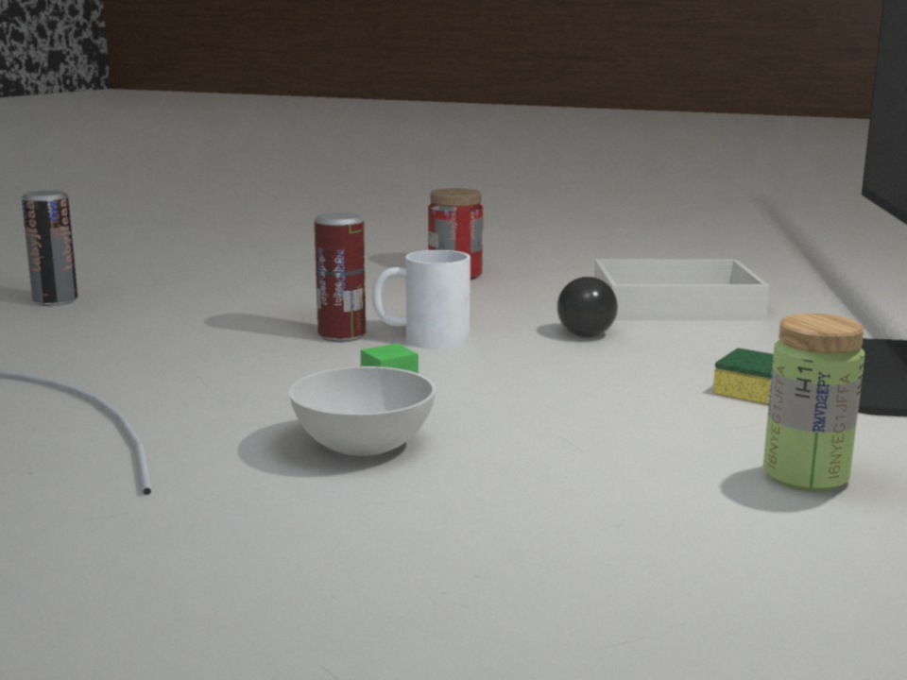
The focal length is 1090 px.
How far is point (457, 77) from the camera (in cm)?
443.5
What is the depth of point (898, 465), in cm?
86.0
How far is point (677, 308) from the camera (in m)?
1.263
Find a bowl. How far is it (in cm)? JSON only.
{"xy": [363, 399], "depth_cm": 93.6}
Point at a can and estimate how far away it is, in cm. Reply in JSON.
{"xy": [49, 247], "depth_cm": 129.2}
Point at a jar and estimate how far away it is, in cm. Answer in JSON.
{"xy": [813, 401], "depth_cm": 78.6}
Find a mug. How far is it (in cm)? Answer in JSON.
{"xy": [432, 298], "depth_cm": 113.8}
